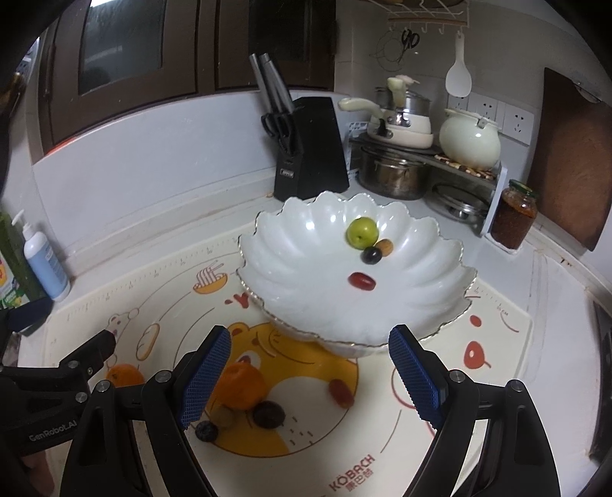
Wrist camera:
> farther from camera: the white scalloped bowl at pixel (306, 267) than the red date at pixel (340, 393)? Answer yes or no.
Yes.
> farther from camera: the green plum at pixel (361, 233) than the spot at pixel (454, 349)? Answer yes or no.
Yes.
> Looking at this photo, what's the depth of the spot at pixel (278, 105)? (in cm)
36.4
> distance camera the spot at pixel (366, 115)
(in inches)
21.7
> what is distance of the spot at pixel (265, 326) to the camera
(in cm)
25.9
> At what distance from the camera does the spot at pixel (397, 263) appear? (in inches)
13.2
